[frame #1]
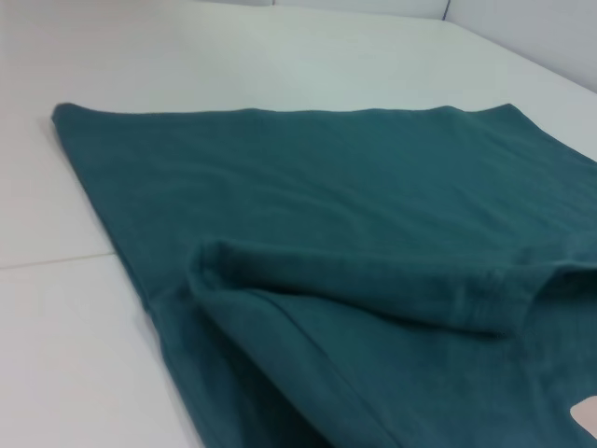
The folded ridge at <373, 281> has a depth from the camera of 30.6 cm.
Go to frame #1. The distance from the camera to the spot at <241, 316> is 28.9 cm.
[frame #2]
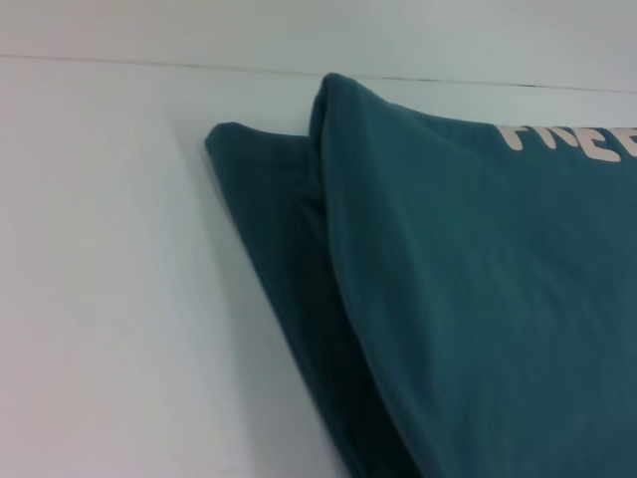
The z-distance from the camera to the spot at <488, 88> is 46.6 cm.
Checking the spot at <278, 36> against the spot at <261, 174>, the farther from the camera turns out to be the spot at <278, 36>.
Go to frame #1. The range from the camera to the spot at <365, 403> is 26.8 cm.
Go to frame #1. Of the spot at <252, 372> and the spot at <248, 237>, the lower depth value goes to the spot at <252, 372>.
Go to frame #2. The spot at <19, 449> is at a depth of 18.6 cm.
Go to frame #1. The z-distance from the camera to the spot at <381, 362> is 29.4 cm.
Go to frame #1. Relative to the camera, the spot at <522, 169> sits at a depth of 55.5 cm.
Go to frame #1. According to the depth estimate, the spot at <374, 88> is 68.1 cm from the camera.
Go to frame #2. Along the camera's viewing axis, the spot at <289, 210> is 29.0 cm out.
